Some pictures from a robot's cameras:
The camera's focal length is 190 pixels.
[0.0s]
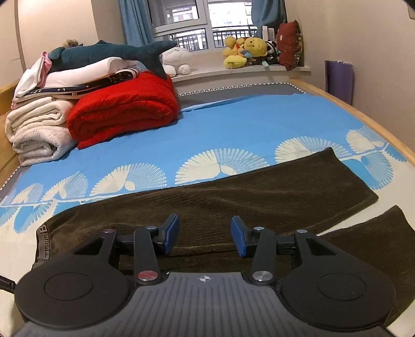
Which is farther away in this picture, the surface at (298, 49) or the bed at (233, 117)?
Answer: surface at (298, 49)
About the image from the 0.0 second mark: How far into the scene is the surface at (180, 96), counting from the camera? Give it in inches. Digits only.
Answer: 54.1
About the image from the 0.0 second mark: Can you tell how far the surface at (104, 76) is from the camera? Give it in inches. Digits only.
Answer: 32.8
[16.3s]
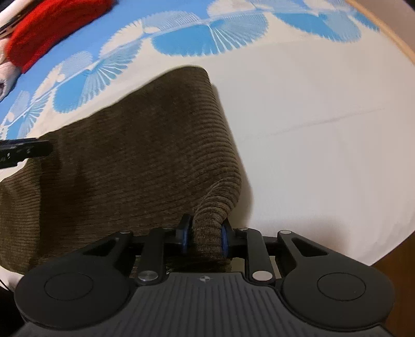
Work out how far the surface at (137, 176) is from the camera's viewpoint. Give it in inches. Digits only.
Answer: 7.5
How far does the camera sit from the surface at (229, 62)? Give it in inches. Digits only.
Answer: 11.7
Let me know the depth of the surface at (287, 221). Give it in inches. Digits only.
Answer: 8.0
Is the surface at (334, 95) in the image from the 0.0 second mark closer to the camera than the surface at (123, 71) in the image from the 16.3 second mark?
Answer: no
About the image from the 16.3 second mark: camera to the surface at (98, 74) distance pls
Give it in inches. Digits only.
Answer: 14.4
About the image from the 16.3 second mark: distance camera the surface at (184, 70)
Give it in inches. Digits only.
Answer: 8.6
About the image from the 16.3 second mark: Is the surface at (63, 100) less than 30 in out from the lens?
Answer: yes
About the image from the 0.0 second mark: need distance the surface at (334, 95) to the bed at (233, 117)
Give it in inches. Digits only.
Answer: 34.9
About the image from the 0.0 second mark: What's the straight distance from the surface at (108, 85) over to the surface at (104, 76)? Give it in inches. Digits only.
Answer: 2.6
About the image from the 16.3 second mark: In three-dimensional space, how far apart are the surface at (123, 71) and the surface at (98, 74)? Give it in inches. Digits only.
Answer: 3.2
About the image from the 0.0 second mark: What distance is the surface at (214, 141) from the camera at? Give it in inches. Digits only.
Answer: 29.7
